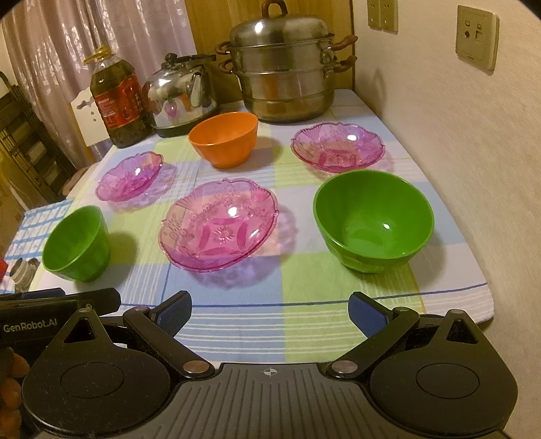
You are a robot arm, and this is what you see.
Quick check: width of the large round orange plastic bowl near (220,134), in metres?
0.128
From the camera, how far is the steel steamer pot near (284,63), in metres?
0.501
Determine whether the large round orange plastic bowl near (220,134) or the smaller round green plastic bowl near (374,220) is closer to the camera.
smaller round green plastic bowl
